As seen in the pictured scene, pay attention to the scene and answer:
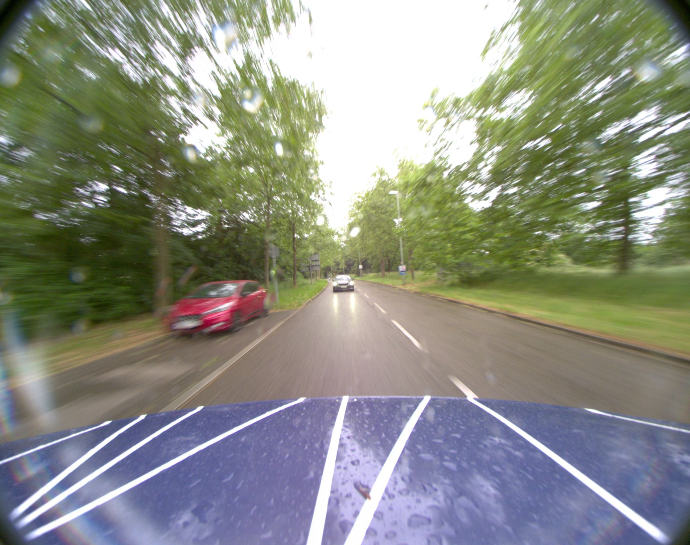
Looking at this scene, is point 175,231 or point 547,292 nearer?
point 547,292

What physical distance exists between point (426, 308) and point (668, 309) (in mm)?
6179

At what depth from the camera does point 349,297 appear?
52.1ft

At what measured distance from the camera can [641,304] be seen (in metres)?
6.70

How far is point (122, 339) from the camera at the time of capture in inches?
276

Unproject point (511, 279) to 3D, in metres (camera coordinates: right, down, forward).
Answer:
(8.42, 0.19, 12.34)

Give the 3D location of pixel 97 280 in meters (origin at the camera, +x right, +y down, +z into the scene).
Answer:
(-9.87, 0.23, 9.62)

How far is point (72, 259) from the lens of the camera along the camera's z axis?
13.7 m

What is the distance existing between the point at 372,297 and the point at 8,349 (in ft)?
44.1

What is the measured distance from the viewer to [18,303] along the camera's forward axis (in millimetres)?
6654

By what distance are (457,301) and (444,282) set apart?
692 cm

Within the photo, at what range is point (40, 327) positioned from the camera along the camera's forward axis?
6.92 meters

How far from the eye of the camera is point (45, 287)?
27.0ft

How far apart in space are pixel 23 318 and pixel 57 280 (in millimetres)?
2769

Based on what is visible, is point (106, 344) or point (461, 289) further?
point (461, 289)

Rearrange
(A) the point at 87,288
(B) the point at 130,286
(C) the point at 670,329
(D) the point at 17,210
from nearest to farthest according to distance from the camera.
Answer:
(C) the point at 670,329, (D) the point at 17,210, (A) the point at 87,288, (B) the point at 130,286

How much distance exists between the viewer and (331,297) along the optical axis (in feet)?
57.4

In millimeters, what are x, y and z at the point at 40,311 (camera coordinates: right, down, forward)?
(-9115, 1077, 7232)

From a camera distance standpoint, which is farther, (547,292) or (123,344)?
(547,292)

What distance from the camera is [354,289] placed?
22720 mm

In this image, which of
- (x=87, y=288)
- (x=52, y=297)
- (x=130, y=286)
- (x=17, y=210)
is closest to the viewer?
(x=17, y=210)

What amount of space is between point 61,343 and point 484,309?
13412mm

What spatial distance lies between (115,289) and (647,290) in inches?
722
